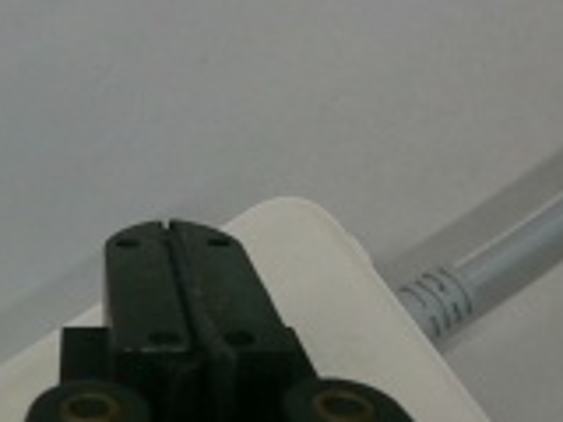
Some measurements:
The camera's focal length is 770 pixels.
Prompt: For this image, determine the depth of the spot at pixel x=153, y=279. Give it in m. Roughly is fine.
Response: 0.10

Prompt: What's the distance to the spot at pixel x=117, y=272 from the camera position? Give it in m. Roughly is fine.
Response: 0.10

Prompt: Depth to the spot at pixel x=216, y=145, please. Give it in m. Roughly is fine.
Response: 0.19

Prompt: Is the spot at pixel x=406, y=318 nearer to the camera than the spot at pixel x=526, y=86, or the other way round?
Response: spot at pixel x=406, y=318

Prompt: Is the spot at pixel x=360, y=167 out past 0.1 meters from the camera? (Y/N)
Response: Y

